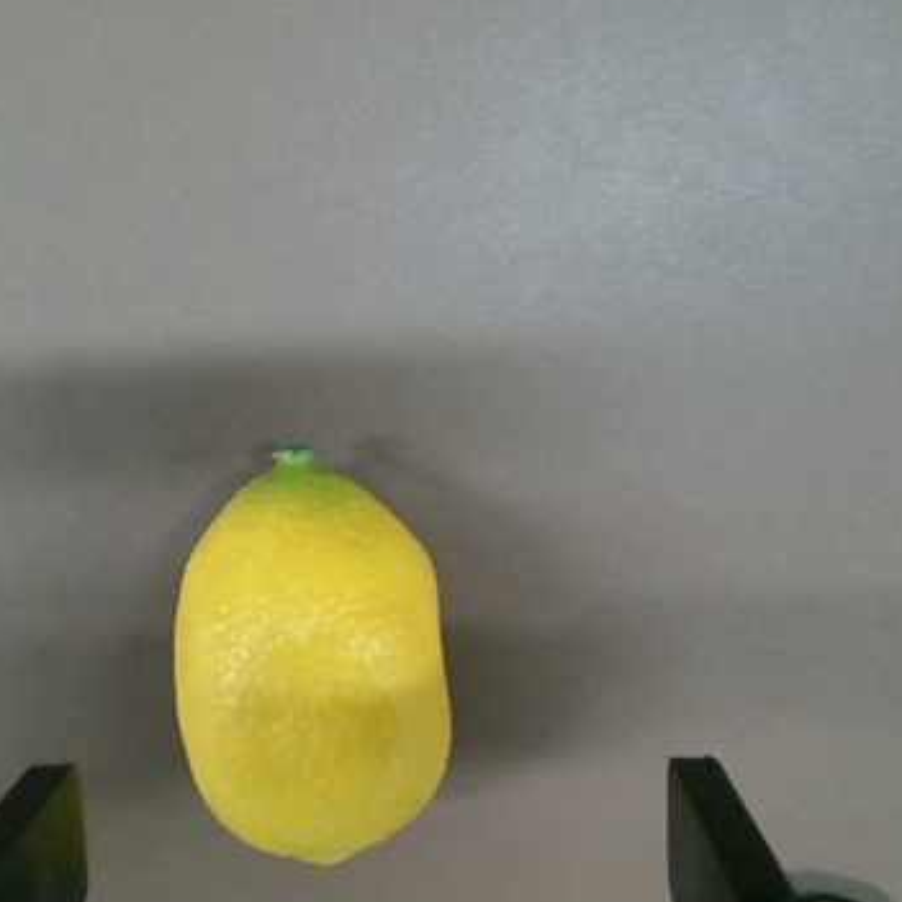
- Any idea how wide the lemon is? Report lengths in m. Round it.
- 0.06 metres
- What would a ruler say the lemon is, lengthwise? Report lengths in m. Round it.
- 0.09 metres
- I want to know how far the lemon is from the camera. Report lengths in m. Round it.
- 0.20 metres
